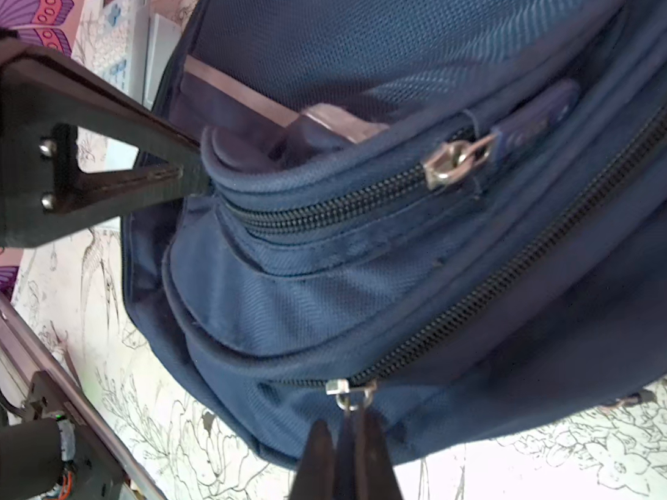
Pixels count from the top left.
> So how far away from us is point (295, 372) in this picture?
0.124 m
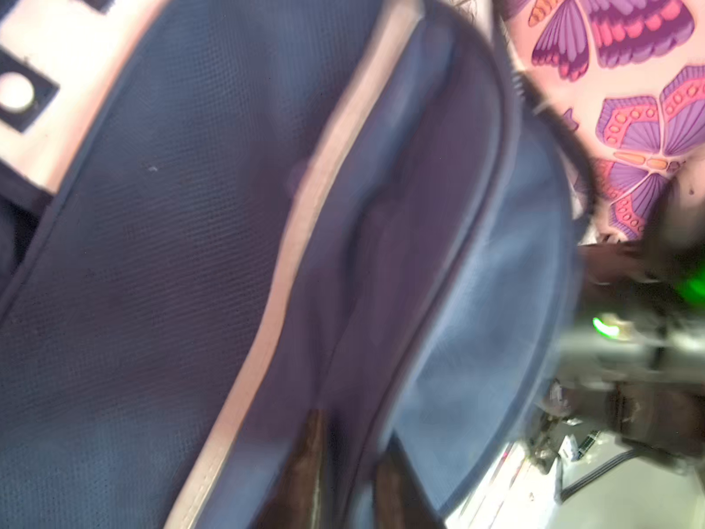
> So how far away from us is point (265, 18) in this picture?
0.102 m
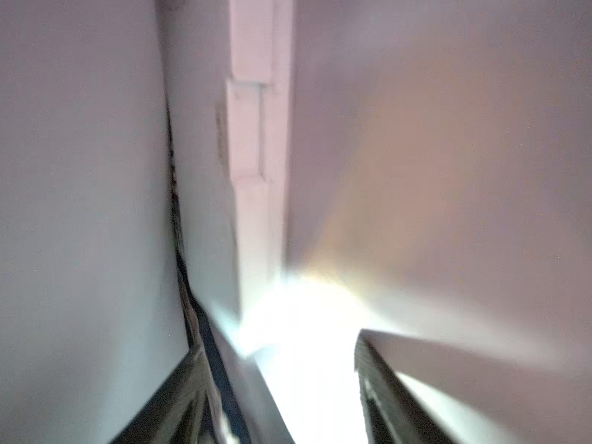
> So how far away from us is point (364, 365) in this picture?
0.089 m
